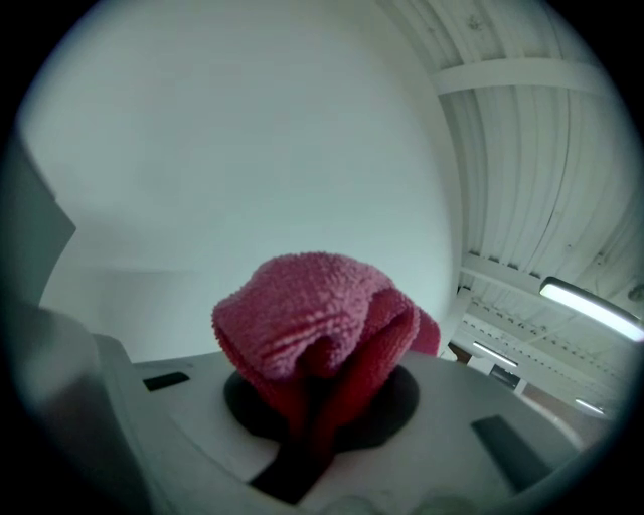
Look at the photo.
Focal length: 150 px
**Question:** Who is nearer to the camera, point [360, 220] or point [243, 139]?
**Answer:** Point [243, 139].

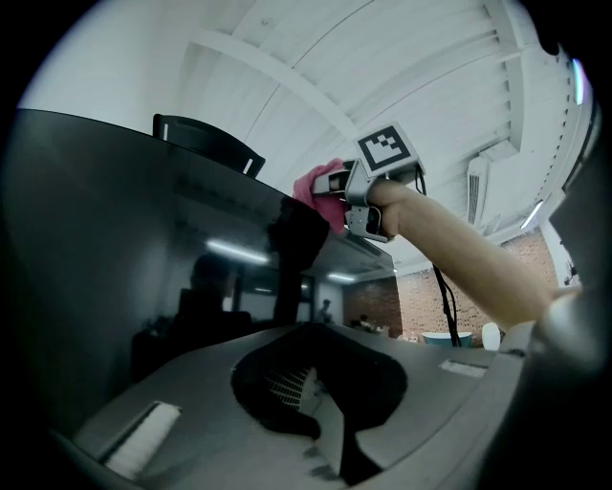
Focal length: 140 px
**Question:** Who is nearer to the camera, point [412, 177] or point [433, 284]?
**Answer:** Point [412, 177].

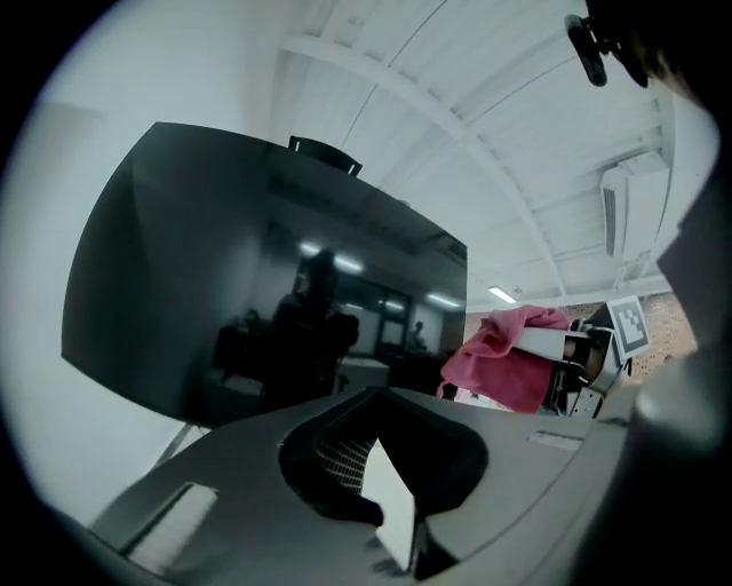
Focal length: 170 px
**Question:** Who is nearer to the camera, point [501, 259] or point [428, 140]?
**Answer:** Point [428, 140].

